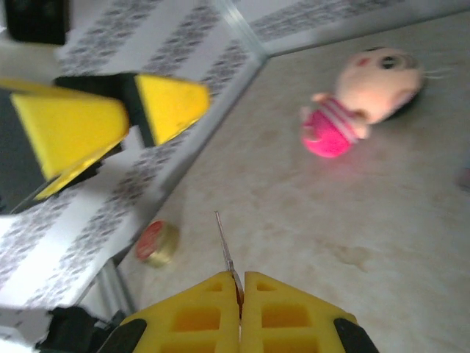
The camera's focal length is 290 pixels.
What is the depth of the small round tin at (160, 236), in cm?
56.7
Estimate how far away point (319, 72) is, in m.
0.623
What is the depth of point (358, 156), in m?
0.423
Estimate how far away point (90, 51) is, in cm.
65.2
